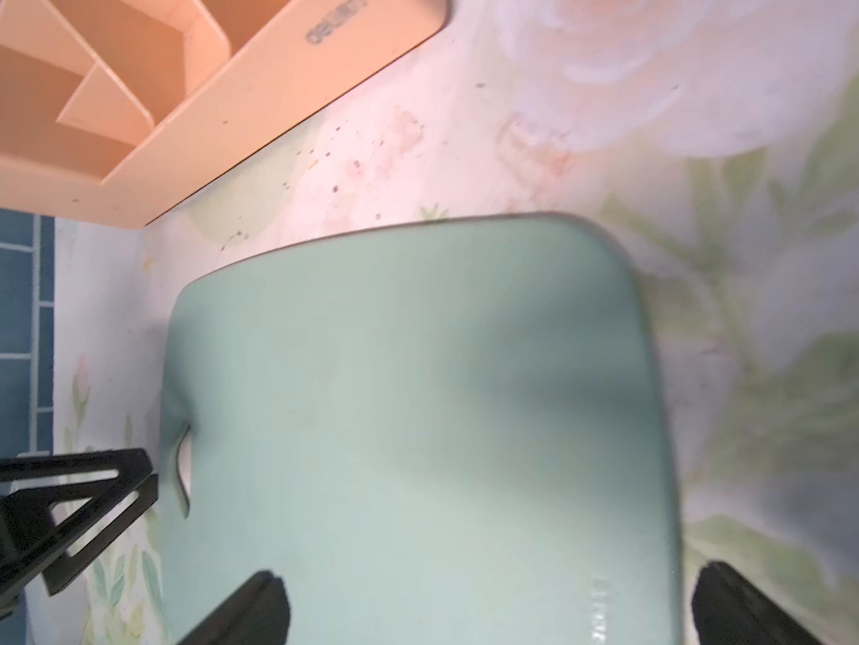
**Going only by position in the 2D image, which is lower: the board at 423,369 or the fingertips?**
The fingertips are lower in the 2D image.

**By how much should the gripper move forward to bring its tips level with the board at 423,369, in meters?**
The board at 423,369: 0.09 meters.

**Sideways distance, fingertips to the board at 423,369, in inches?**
Something like 1 inch left.

